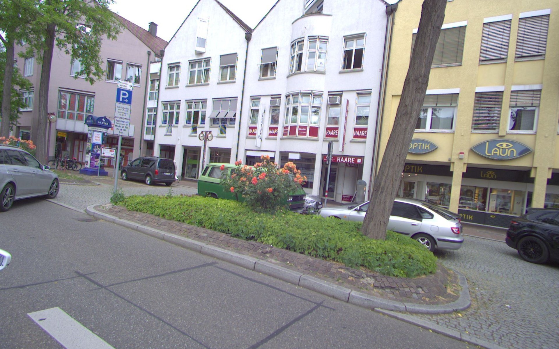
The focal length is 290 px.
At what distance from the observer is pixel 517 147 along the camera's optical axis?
13.4 meters

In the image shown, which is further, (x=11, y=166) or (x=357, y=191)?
(x=357, y=191)

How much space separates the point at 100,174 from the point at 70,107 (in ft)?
43.5

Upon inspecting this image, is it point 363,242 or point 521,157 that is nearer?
point 363,242

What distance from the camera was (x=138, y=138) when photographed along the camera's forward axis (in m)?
29.9

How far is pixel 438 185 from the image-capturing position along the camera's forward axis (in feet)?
58.6

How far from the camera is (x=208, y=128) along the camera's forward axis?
933 inches

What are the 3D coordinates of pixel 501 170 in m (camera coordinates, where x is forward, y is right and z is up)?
(15.60, 11.97, 0.63)

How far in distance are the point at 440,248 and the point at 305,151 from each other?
11716 mm

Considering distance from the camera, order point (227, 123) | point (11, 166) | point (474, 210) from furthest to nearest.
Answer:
point (227, 123), point (474, 210), point (11, 166)

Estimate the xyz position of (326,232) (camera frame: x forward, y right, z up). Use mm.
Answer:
(5759, 912, -965)

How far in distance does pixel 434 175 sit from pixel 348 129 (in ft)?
19.2

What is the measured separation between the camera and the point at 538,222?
865cm

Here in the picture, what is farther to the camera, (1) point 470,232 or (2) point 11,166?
(1) point 470,232

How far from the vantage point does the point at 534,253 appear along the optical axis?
27.8 feet

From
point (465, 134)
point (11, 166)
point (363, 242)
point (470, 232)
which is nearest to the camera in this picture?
point (363, 242)

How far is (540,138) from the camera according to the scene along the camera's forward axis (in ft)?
42.8

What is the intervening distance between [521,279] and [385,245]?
4.17 m

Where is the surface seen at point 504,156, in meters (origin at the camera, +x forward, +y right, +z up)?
(13.61, 10.59, 1.15)

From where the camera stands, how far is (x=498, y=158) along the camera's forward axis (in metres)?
13.7

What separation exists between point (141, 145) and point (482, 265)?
100 feet

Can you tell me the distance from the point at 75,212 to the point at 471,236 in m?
14.5

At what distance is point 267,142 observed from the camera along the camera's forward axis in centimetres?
2069
